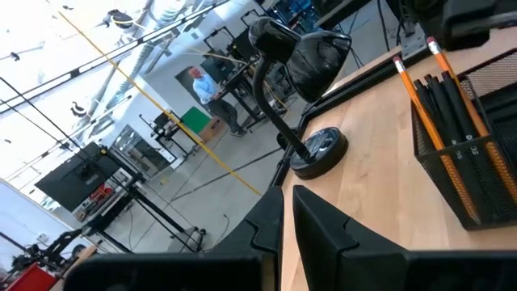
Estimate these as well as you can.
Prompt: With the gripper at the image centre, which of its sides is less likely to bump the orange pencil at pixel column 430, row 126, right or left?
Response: left

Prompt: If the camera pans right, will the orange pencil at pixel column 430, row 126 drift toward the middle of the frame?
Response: yes

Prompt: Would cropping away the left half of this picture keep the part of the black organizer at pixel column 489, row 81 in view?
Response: yes

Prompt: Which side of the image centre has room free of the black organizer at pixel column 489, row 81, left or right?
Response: left

